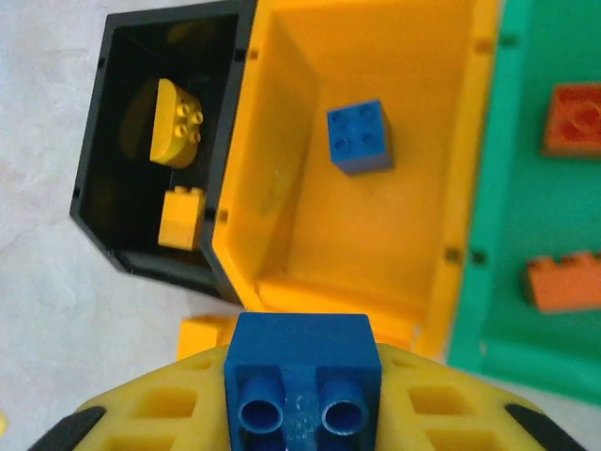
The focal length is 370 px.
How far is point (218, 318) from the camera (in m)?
0.276
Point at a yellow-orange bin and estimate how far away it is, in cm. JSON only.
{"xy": [312, 239], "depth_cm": 25.6}
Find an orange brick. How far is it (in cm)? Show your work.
Position in the image: (573, 135)
Edge pixels: (571, 85), (571, 156)
Size in pixels = 156 - 85 = 71 px
Actual size ~ 3.5 cm
Depth = focal length * actual size / size in pixels = 370 * 3.5 / 71 = 18.2 cm
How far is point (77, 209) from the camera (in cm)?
24.4
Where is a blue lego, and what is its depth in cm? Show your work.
Position in the image: (303, 373)
Edge pixels: (225, 381), (380, 381)
Size in pixels = 380 - 225 = 155 px
Actual size ~ 3.0 cm
Depth = focal length * actual size / size in pixels = 370 * 3.0 / 155 = 7.2 cm
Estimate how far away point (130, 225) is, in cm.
28.3
